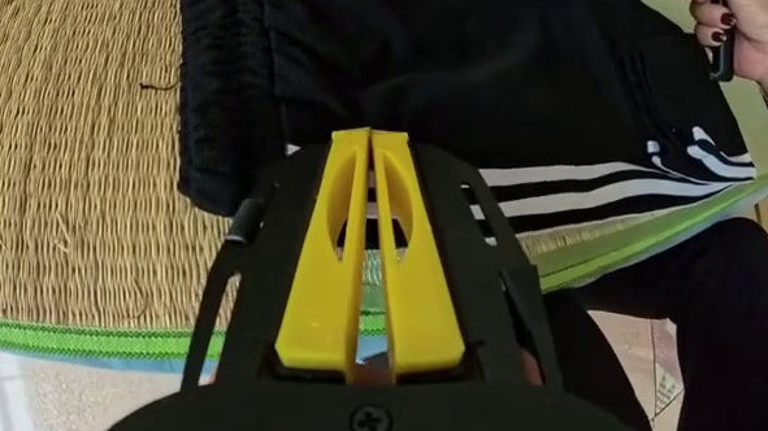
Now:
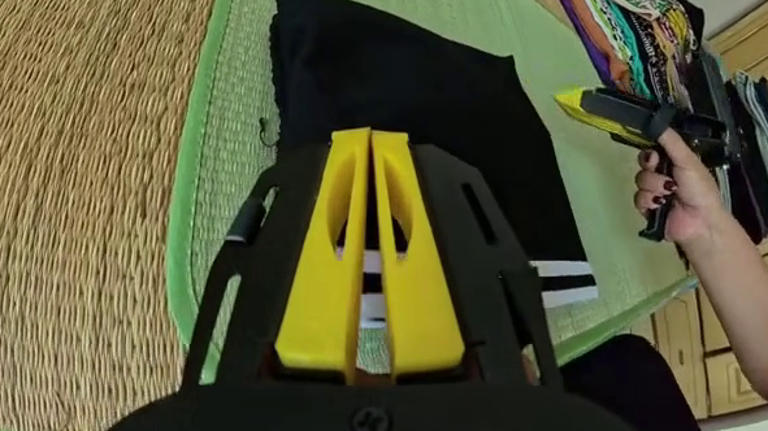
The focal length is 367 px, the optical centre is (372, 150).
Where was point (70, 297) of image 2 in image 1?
[145, 191]
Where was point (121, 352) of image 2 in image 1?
[193, 233]
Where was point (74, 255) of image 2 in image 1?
[146, 154]
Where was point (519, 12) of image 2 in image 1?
out of view
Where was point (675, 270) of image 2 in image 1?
out of view
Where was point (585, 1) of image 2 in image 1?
out of view
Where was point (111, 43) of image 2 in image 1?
out of view
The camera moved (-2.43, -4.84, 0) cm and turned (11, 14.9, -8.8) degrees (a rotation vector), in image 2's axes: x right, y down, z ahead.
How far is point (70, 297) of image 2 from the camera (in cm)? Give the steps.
Match in image 1: (145, 191)
Lens distortion: too large to triangulate
Estimated depth ≈ 15.3 cm
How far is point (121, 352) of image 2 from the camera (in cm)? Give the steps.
Match in image 1: (193, 233)
Lens distortion: too large to triangulate
Estimated depth ≈ 15.7 cm
